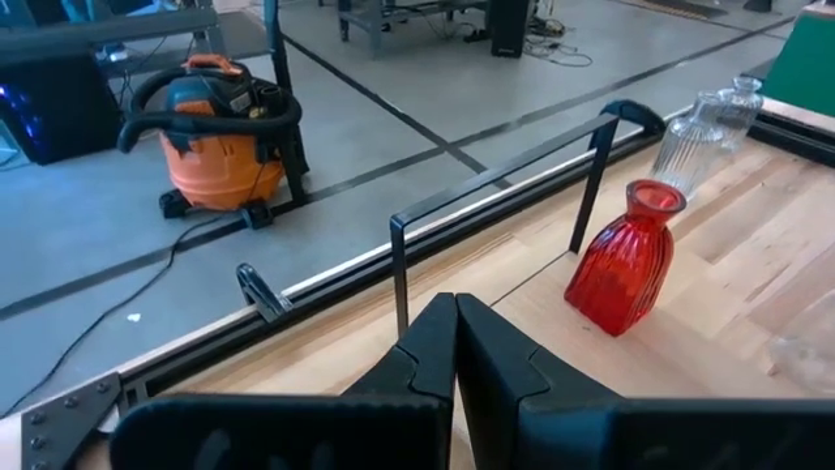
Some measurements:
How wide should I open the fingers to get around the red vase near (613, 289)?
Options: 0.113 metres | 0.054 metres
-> 0.054 metres
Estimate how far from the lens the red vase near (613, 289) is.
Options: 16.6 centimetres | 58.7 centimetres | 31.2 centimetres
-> 31.2 centimetres
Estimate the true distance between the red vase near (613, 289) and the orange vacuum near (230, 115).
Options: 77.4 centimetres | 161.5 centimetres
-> 161.5 centimetres
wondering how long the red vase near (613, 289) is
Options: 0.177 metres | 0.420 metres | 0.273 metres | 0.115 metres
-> 0.115 metres
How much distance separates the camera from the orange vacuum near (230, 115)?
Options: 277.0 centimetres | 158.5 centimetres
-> 158.5 centimetres
